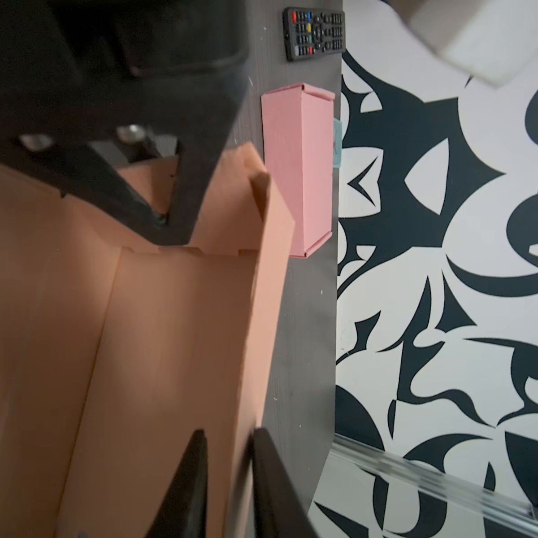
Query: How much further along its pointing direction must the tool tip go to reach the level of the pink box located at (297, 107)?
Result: 9.7 in
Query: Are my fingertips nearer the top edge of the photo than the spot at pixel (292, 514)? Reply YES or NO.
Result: YES
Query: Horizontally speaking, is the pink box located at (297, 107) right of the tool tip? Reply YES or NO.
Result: YES
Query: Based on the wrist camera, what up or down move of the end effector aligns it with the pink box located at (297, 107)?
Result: up: 3.5 in
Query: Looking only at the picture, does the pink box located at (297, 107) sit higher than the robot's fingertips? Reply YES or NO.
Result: YES
